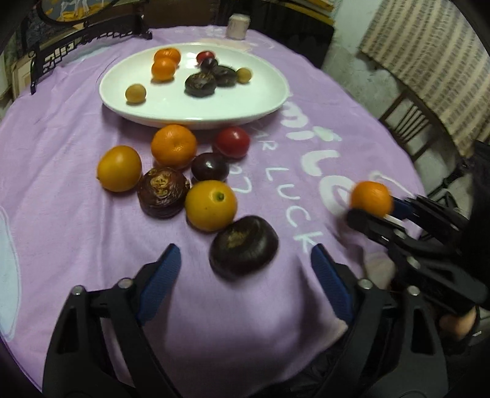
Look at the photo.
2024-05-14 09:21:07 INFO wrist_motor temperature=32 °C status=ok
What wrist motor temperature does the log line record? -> The log records a wrist motor temperature of 32 °C.
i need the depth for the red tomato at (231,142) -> About 6.2 inches from the camera.
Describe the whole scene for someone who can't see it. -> Small round fruits or tomatoes in orange, yellow, red and dark shades sit on a purple cloth and on a white oval dish. A black gripper with blue pads reaches in from the bottom, while another black gripper on the right holds an orange one. A chair and a patterned curtain are blurred in the background.
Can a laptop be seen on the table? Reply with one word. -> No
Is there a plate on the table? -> Yes, there is.
